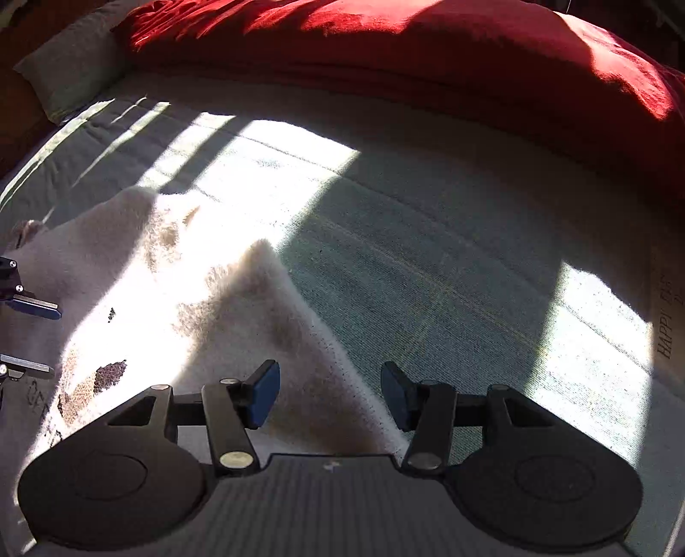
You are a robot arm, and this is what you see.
In camera coordinates, the red duvet at pixel x=385, y=47 has a depth of 340 mm.
The scene depth at the spot at pixel x=337, y=234 is 259 mm.
The pale green bed at pixel x=450, y=240 is at a depth of 245 mm.
The vector from the red duvet at pixel x=385, y=47 to the pale green bed at pixel x=450, y=240 has a length of 312 mm.
